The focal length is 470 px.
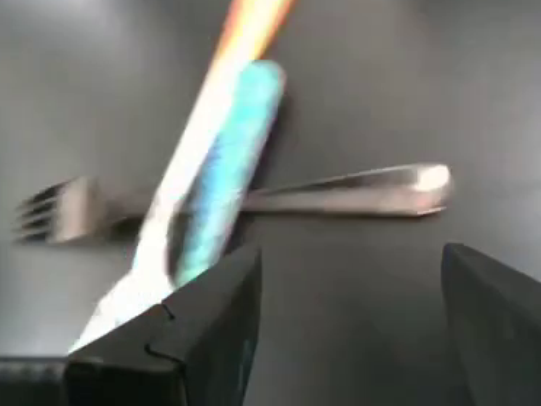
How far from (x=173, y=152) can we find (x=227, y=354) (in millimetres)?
130

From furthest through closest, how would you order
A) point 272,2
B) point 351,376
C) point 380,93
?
point 272,2 → point 380,93 → point 351,376

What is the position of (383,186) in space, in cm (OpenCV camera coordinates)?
(3.8, -0.5, 15.6)

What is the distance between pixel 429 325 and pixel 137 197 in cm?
12.4

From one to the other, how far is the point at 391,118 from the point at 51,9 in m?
0.201

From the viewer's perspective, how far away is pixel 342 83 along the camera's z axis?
0.174m

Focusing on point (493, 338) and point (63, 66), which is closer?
point (493, 338)

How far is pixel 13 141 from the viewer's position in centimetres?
24.1

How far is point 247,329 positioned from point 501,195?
0.092 meters

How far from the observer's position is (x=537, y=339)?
2.67 inches

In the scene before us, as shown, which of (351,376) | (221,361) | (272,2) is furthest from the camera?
(272,2)

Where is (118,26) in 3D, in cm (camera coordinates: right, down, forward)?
(-7.3, -8.6, 23.3)

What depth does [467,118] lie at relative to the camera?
5.95 inches

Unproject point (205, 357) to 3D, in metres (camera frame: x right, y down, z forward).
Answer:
(-0.009, 0.022, 0.070)

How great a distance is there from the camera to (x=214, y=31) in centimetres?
20.6

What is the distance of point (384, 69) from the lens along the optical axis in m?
0.169

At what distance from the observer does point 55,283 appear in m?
0.205

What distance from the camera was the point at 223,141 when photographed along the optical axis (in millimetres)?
184

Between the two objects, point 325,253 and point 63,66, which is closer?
point 325,253

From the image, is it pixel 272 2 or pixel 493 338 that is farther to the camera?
pixel 272 2

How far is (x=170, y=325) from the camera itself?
7.0cm

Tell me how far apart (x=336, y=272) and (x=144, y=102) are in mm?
117

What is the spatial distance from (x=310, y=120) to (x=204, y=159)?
0.044m
